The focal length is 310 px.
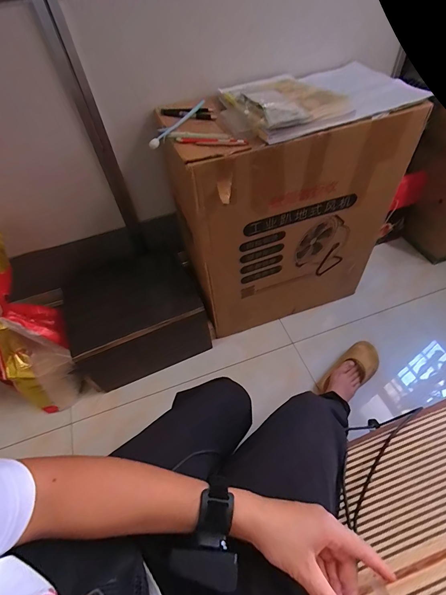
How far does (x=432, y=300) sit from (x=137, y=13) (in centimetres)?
130.1

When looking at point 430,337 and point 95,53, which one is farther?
point 430,337

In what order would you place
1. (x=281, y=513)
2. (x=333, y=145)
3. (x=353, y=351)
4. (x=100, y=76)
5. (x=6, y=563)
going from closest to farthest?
1. (x=6, y=563)
2. (x=281, y=513)
3. (x=333, y=145)
4. (x=100, y=76)
5. (x=353, y=351)

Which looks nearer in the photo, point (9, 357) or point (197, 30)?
point (197, 30)

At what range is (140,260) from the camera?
1.132 meters

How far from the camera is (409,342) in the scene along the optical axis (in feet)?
3.571

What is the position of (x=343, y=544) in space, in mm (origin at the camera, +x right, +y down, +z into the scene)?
(127, 260, 324)

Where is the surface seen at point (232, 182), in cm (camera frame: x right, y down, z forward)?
(2.0, -24.9, 66.8)

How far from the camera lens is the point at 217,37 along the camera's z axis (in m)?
0.823

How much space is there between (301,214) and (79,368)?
0.838 meters

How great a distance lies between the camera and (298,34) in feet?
2.667

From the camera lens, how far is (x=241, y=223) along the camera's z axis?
0.780 metres

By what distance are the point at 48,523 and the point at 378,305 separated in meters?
1.189

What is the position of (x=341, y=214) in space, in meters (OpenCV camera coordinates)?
(0.338, -0.237, 0.876)

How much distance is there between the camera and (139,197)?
114.6cm

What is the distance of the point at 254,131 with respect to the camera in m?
0.664

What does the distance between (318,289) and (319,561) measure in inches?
34.50

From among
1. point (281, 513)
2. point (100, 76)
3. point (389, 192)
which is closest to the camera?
point (281, 513)

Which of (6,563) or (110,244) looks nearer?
(6,563)

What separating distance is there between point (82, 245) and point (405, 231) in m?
1.315

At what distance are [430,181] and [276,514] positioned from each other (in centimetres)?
130.4

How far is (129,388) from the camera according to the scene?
3.506ft

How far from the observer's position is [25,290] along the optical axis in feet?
3.602
